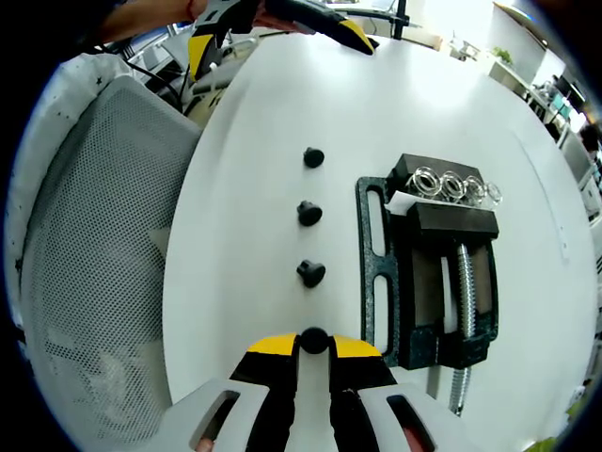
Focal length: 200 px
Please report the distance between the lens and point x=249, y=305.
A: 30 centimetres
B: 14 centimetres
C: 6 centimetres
B

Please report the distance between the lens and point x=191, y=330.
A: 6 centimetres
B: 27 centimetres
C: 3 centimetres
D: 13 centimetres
D

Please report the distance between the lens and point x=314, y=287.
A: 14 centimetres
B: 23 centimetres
A

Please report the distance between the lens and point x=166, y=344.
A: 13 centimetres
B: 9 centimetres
A

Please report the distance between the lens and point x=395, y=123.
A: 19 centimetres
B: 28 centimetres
A

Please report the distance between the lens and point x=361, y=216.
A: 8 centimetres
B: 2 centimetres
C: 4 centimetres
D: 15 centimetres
D

